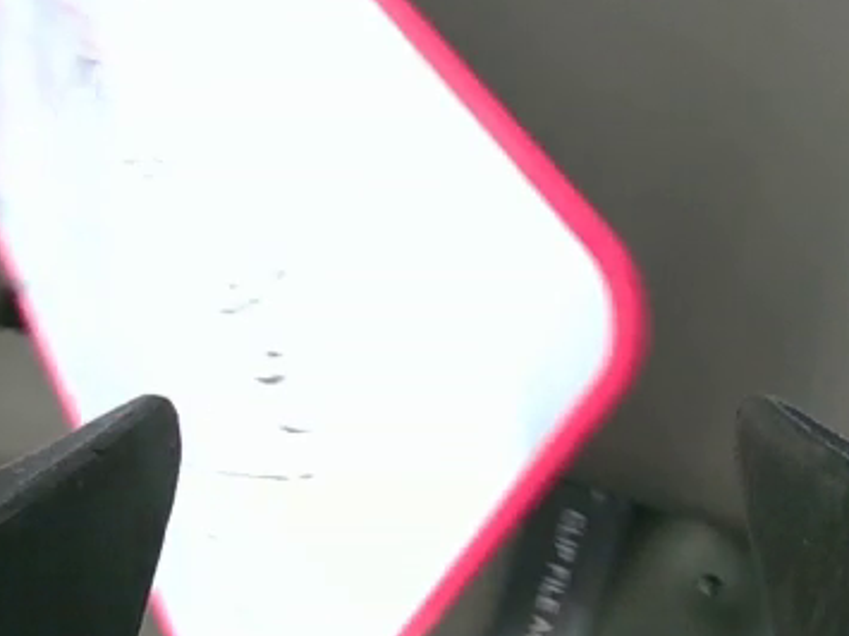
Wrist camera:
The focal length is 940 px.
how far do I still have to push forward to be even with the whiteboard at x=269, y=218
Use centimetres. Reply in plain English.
The axial distance from the jaws to the whiteboard at x=269, y=218 is 13.5cm.
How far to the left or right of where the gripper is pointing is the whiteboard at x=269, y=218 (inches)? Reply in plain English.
The lateral move that lines the hand up with the whiteboard at x=269, y=218 is 2.5in left.
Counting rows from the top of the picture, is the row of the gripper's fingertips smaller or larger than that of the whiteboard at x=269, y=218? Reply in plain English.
The row number is larger for the gripper's fingertips.
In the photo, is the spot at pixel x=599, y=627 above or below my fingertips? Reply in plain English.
In the photo, the spot at pixel x=599, y=627 is below the fingertips.
